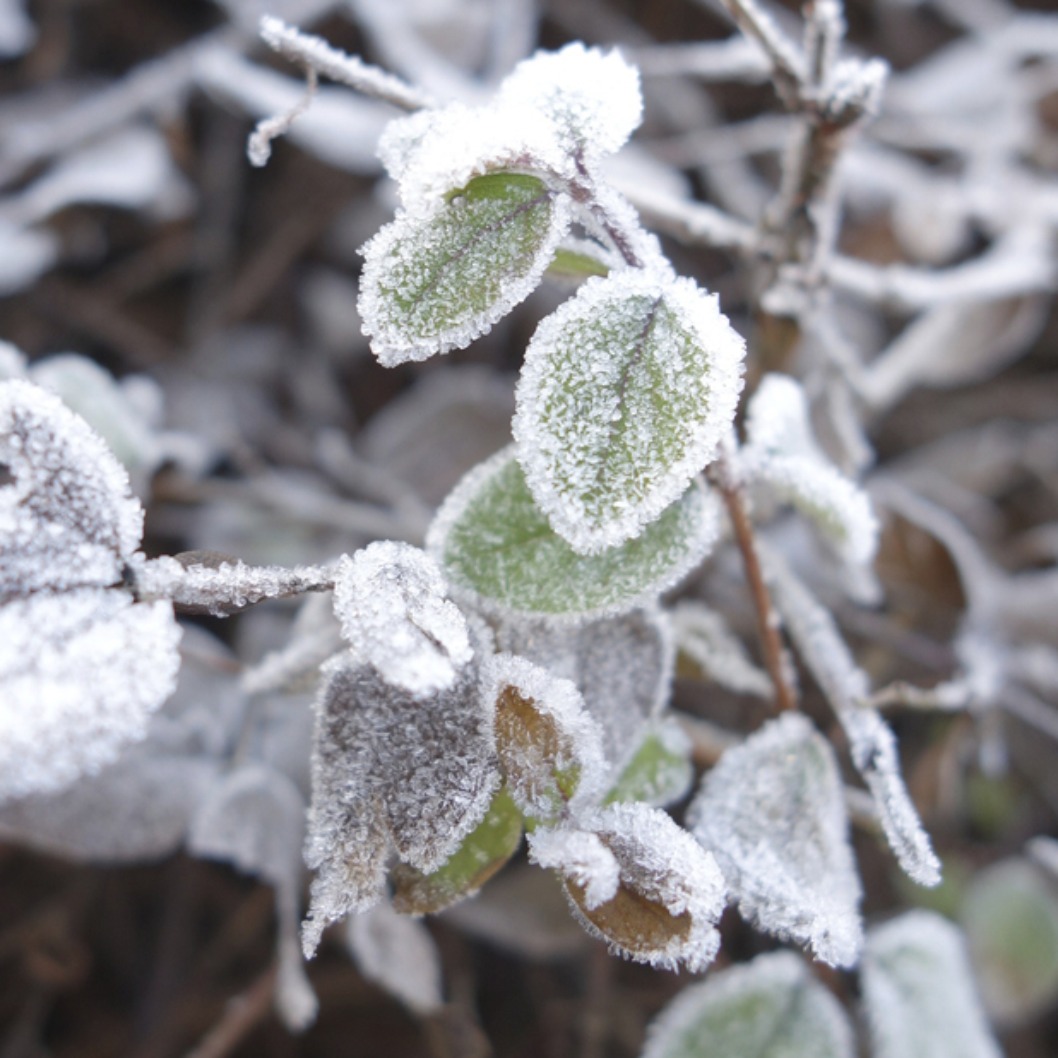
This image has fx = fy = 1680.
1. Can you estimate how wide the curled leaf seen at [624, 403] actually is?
Approximately 25 millimeters.
